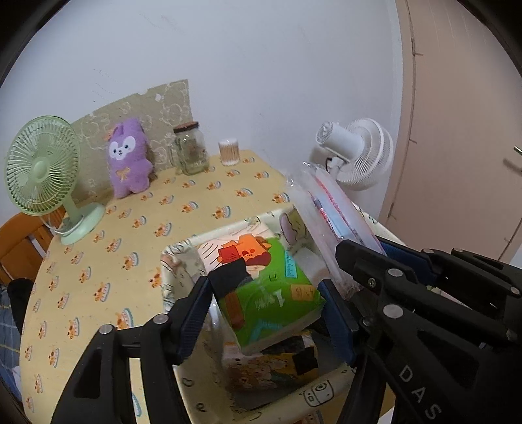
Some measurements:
<question>Moving the cream cartoon-print storage box at (178,261) away from the photo's centre by pushing: which side is the pusher on, left or right?</question>
<answer>right</answer>
<question>Would shoving the cream cartoon-print storage box at (178,261) leftward bring it closer to the middle of the picture?</question>
<answer>no</answer>
